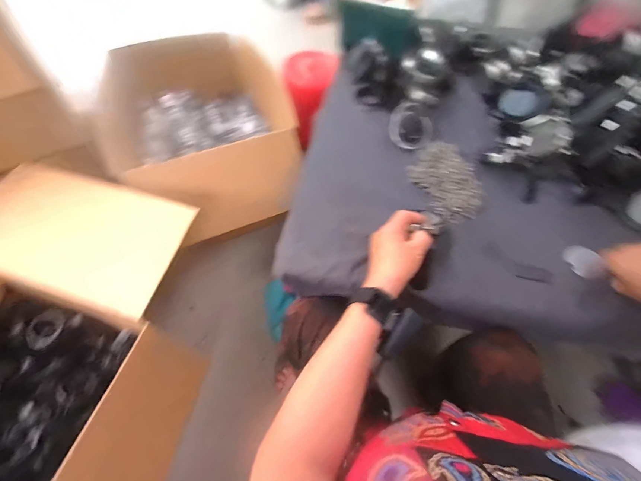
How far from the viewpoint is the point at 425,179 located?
527 millimetres

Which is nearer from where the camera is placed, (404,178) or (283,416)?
(283,416)

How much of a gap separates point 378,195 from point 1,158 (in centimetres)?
106.5

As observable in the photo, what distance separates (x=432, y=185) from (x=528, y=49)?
1.462ft

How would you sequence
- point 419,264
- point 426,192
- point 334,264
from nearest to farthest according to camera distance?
point 419,264 → point 334,264 → point 426,192

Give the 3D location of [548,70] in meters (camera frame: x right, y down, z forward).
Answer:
(0.420, -0.313, 0.544)

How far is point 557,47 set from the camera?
1.983ft

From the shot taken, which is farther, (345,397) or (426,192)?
(426,192)

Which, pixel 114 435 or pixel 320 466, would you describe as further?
pixel 114 435

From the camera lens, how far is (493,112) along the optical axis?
0.642 meters

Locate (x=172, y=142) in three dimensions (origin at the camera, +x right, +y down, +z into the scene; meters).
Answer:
(-0.487, -0.324, 0.978)

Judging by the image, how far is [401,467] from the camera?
0.239 meters

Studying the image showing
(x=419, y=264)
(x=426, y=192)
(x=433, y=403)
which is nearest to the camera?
(x=419, y=264)

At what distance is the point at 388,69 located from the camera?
667 mm

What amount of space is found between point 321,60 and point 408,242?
2.852ft

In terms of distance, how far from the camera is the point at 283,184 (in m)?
0.874

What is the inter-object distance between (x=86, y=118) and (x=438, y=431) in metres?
1.007

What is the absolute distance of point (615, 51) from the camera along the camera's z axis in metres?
0.517

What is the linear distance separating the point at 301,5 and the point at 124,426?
2652 millimetres

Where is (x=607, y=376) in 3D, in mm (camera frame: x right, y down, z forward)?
(729, 345, 752)

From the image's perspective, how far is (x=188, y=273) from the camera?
847mm

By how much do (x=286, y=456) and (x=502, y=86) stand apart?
2.462ft

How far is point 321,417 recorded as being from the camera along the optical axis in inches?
11.05
